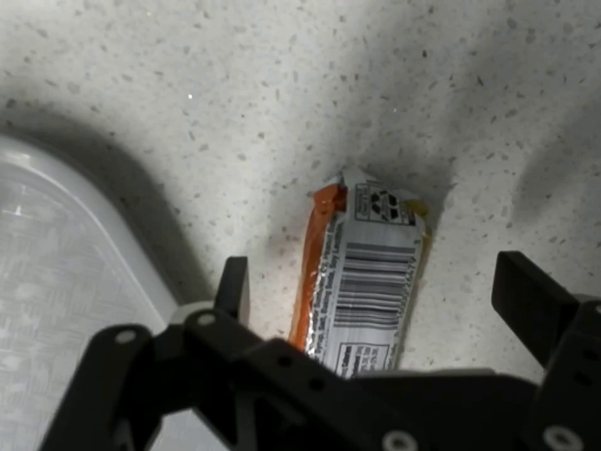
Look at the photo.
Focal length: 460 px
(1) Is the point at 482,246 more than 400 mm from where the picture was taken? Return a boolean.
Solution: False
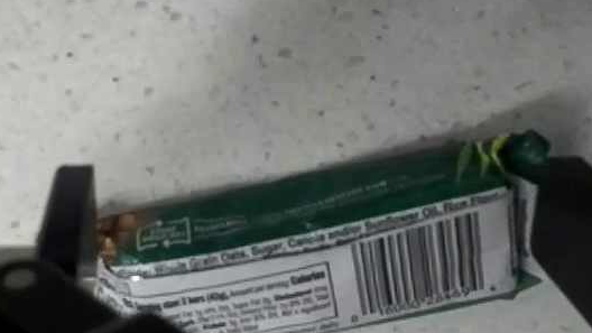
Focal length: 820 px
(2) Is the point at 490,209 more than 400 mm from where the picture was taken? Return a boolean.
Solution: False
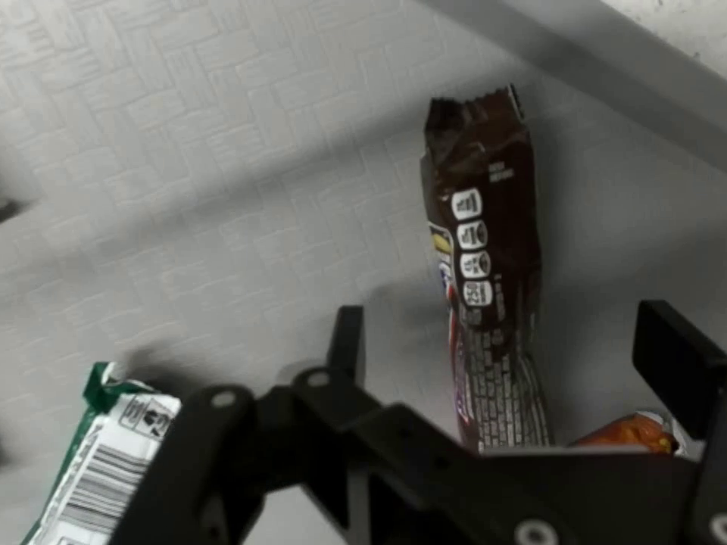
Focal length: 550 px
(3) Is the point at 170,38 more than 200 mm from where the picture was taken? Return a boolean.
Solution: False
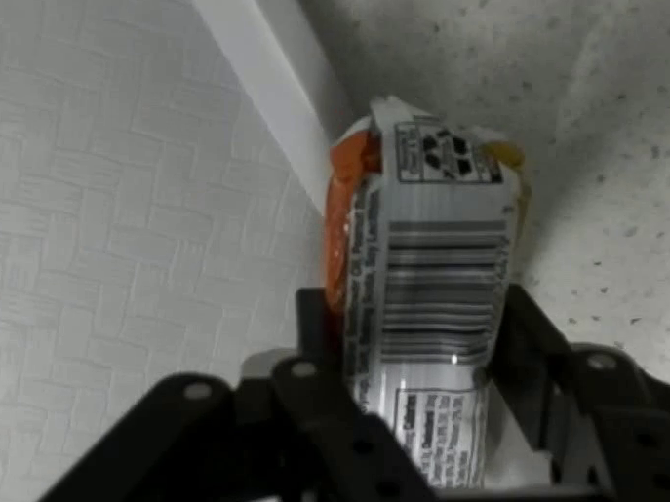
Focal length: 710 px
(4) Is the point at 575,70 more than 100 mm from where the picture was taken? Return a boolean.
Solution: True
